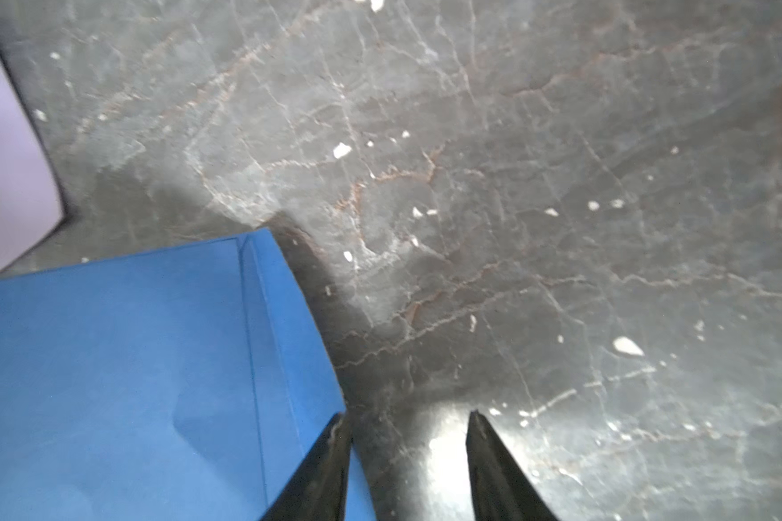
To aim the arm at the envelope near 139,381, jog it 9 centimeters left and 1 centimeter up.
The camera is separated from the envelope near 139,381 by 10 centimeters.
